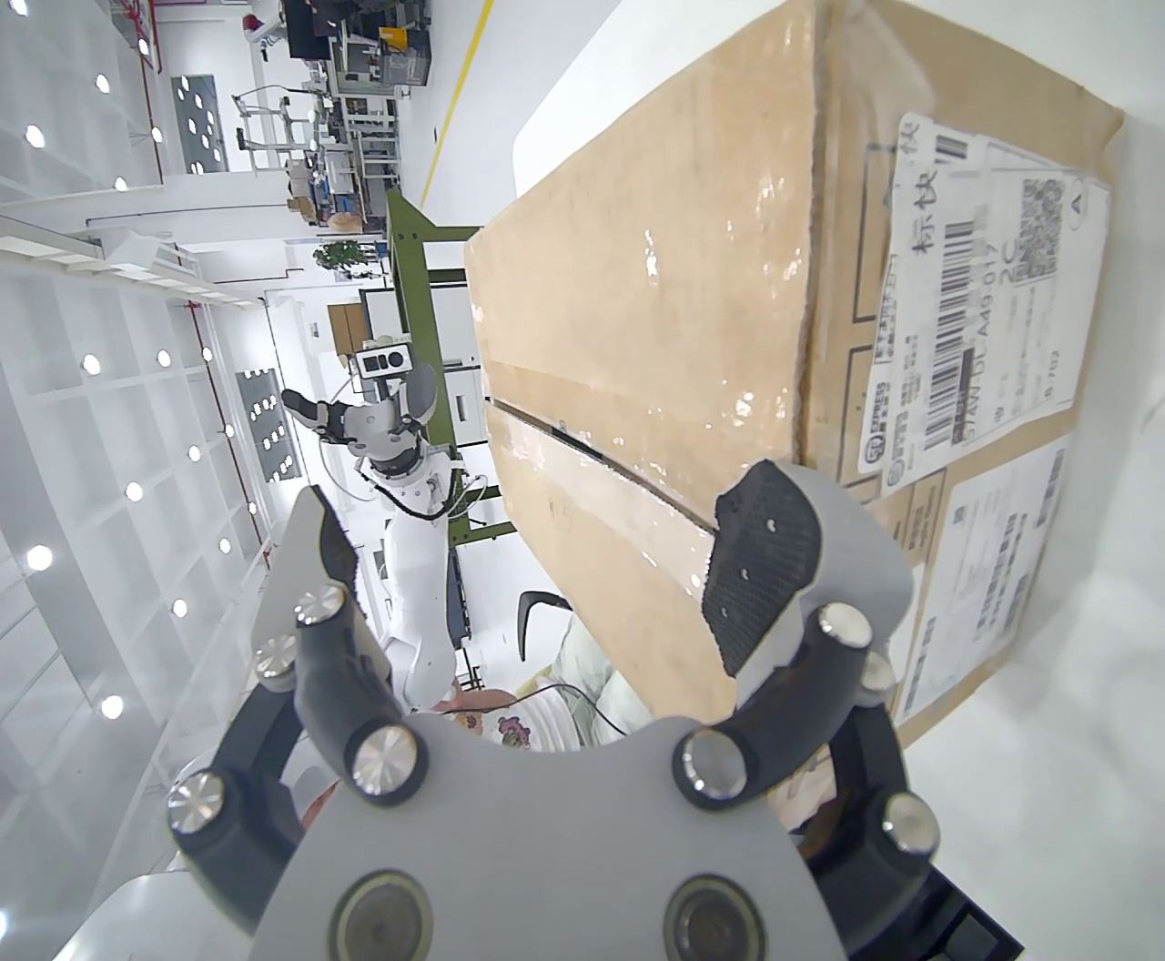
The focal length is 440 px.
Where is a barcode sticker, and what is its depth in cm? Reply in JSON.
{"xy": [997, 235], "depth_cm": 9.3}
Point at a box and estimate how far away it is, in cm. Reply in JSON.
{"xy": [783, 275], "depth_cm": 8.4}
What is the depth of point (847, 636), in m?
0.069
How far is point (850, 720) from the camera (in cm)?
7.3
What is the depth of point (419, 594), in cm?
51.5
